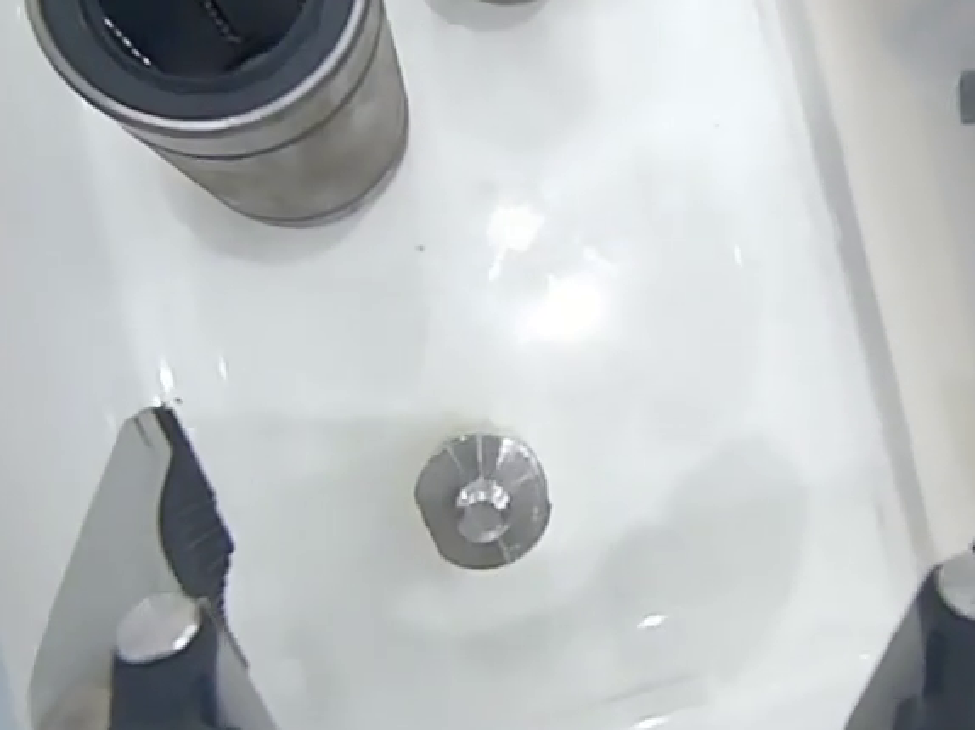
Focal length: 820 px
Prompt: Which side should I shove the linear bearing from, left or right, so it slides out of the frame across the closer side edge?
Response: right

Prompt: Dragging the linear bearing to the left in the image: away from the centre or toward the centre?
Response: away from the centre

